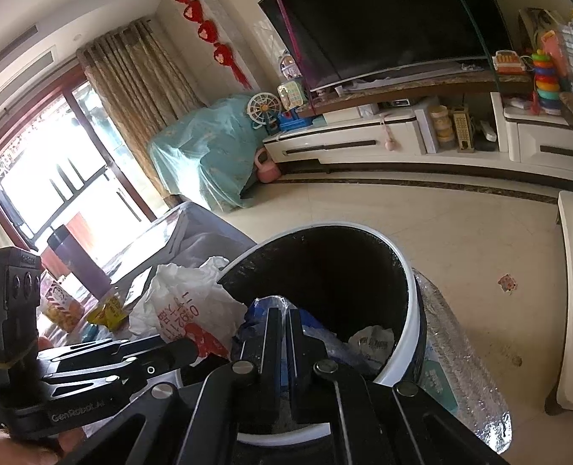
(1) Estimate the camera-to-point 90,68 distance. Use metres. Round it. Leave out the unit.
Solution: 1.5
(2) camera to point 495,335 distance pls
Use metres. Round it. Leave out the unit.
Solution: 0.4
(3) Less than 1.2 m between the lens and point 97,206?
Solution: No.
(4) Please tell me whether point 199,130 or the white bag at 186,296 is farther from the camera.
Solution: point 199,130
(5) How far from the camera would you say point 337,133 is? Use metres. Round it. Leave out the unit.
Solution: 1.3
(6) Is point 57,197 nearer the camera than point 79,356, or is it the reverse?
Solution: point 79,356
